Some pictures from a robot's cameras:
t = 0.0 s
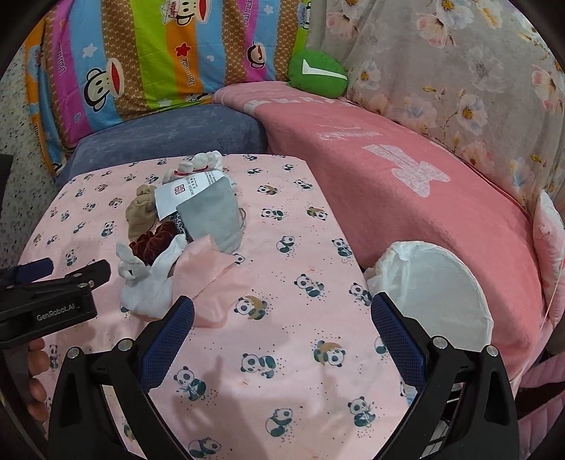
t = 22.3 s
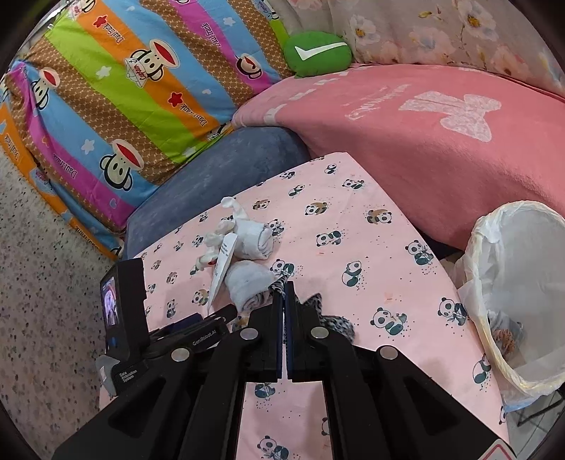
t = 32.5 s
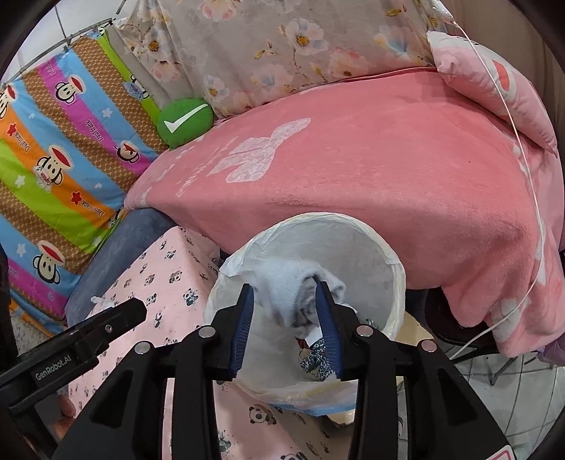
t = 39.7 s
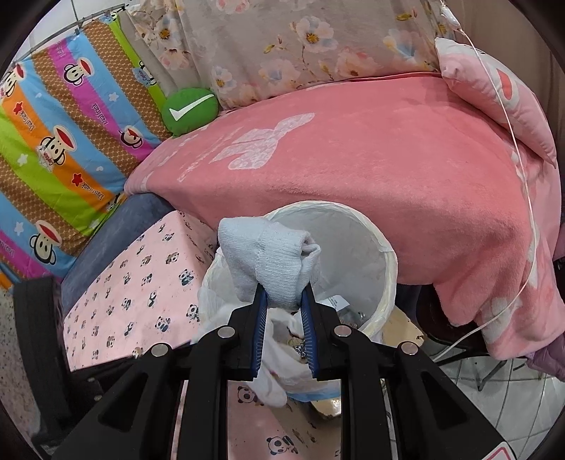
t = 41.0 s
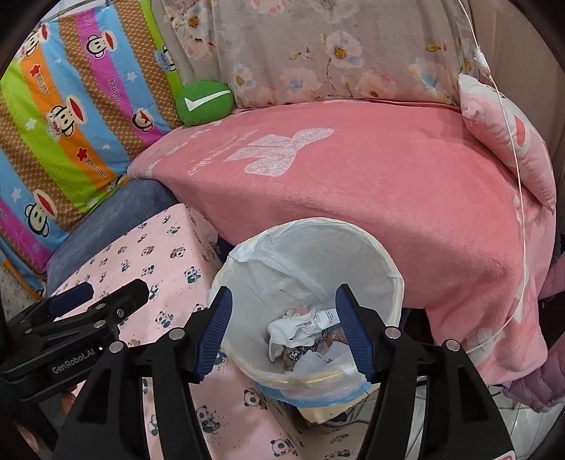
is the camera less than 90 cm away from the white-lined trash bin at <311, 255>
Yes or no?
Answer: Yes
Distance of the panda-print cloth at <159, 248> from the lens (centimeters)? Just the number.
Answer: 40.8
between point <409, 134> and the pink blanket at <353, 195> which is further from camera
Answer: point <409, 134>
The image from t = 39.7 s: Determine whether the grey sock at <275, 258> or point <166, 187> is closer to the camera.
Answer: grey sock at <275, 258>
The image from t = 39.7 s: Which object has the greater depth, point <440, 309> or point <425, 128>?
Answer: point <440, 309>
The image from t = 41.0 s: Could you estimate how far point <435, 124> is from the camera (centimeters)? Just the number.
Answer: 45.1
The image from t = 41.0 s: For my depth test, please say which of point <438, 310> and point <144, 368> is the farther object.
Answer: point <438, 310>
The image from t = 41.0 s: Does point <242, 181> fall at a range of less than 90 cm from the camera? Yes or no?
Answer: Yes
